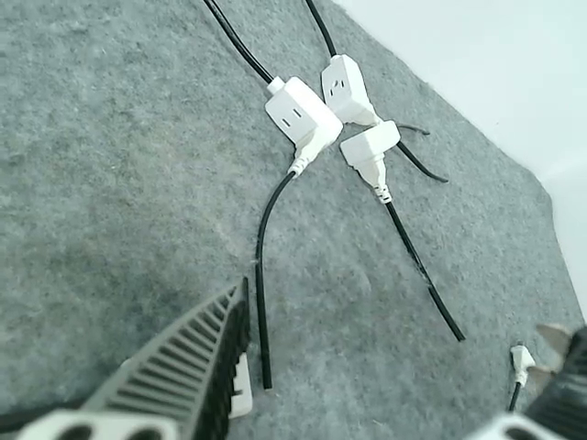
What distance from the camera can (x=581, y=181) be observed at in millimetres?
669

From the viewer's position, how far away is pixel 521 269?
19.68 inches

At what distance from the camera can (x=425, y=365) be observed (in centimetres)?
29.7

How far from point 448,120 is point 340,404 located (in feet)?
1.37

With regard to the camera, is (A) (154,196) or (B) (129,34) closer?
(A) (154,196)

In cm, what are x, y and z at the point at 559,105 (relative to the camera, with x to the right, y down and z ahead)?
(36.6, -15.7, 56.5)

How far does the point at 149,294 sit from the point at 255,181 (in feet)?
0.33

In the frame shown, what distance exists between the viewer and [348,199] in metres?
0.31

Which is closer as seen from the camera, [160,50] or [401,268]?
[160,50]

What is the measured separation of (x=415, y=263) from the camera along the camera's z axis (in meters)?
0.34

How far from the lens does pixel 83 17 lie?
21.3 cm

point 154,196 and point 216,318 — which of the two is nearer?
point 216,318

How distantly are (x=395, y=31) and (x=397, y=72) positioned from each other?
1.72 inches

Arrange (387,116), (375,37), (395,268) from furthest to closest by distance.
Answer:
(375,37)
(387,116)
(395,268)

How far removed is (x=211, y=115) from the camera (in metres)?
0.25

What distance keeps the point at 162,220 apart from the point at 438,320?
238mm

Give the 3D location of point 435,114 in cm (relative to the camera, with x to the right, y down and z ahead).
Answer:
(17.6, -13.1, 50.8)

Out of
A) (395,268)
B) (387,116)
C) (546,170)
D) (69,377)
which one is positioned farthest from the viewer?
(546,170)

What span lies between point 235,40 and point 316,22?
137mm

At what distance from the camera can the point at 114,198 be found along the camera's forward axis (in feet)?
0.61

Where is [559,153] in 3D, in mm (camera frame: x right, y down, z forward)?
(419, -105, 648)

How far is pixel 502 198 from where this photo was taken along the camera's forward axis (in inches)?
21.76

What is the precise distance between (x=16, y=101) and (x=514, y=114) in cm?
59.3
